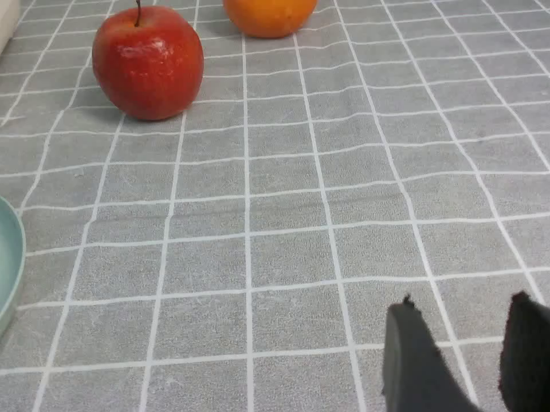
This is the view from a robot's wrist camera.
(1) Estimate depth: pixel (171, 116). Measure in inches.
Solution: 16.0in
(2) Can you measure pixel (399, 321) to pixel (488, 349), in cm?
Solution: 16.3cm
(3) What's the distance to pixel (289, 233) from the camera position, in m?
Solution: 0.303m
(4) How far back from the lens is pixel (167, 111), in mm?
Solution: 388mm
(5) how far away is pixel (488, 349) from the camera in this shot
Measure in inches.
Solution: 9.4in
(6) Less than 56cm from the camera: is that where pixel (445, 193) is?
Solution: Yes
